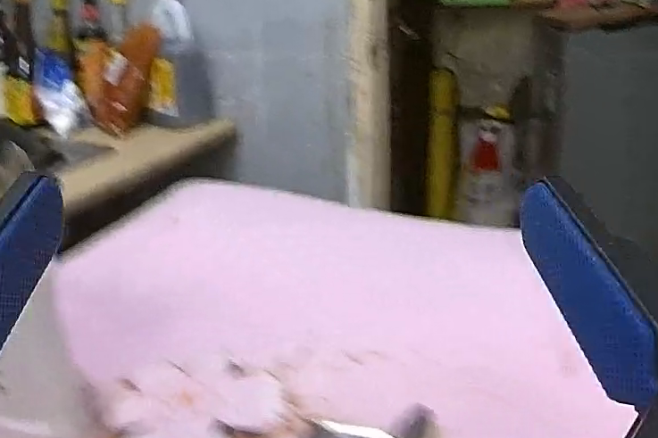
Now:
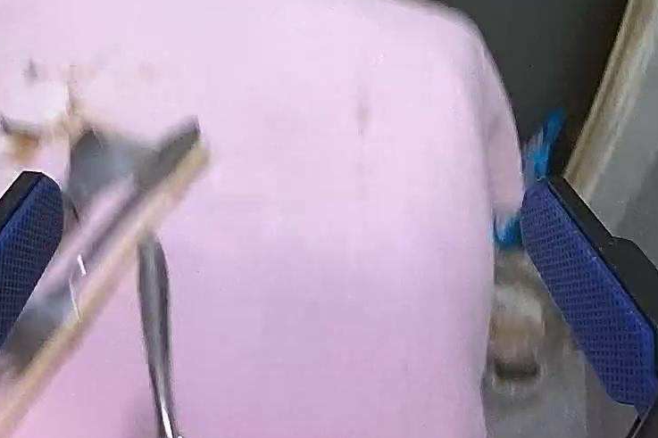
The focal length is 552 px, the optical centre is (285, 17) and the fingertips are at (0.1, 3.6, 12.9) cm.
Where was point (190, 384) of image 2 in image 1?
out of view
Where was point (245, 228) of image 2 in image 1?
out of view
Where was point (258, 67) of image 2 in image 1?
[460, 340]
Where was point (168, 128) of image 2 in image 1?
[397, 417]
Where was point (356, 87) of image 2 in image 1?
[555, 343]
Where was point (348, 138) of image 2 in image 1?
[563, 394]
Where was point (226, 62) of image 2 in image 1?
[429, 340]
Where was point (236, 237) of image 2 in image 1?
out of view
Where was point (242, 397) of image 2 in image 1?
out of view
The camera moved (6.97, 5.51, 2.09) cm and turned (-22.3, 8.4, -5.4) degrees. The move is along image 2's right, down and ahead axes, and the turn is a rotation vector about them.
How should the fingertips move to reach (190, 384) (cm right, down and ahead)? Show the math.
Match in image 1: out of view, so can't triangulate
Depth ≈ 16.1 cm
Right of the camera ≈ -3.3 cm
Down from the camera ≈ 13.0 cm
From the fingertips = (right, down, depth) − fingertips = (-3.3, 13.0, 16.1) − (0.1, 3.6, 12.9) = (-3.4, 9.4, 3.2) cm
Between the fingers? no
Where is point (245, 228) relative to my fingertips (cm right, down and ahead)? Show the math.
Match in image 1: out of view, so can't triangulate
Depth ≈ 23.6 cm
Right of the camera ≈ -1.8 cm
Down from the camera ≈ 9.6 cm
From the fingertips = (right, down, depth) − fingertips = (-1.8, 9.6, 23.6) − (0.1, 3.6, 12.9) = (-1.9, 6.0, 10.7) cm
Between the fingers? no
